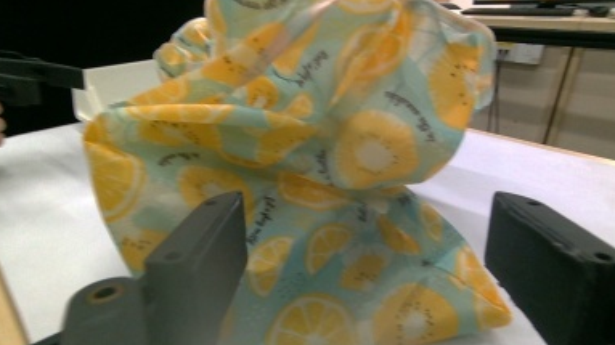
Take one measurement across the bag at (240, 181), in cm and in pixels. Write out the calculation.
True size: about 16.4 cm
Endpoints: (93, 190), (438, 170)
Size in the image = sqrt((438 - 93)^2 + (190 - 170)^2) = 346 px
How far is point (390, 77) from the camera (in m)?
0.162
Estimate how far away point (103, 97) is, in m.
0.571
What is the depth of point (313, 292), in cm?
19.7
